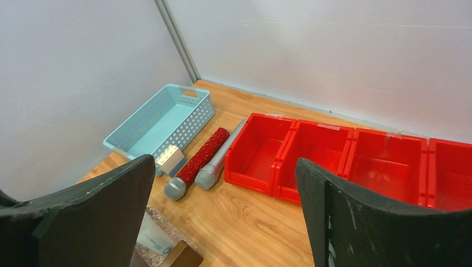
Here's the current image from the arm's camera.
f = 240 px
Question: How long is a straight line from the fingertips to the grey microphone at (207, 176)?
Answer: 418 millimeters

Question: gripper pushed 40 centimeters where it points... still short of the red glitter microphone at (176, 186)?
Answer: no

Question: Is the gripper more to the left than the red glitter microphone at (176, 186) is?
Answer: no

